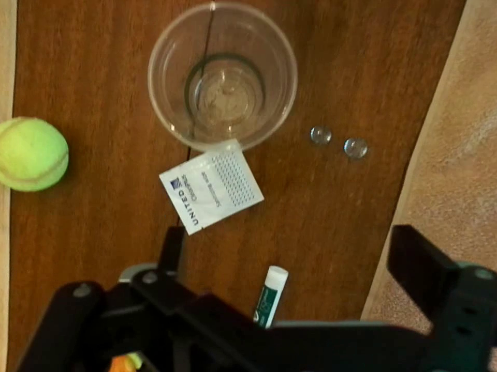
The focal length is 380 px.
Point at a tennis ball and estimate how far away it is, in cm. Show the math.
Pixel: (27, 154)
Endpoints: (27, 117), (27, 191)
Apparent size = 191 - 117 = 74 px
Physical size ≈ 6.4 cm
Distance from the camera = focal length × physical size / apparent size = 380 × 6.4 / 74 = 32.9 cm
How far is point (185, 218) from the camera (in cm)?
36.5
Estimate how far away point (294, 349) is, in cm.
7.9
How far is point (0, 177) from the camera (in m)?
0.328
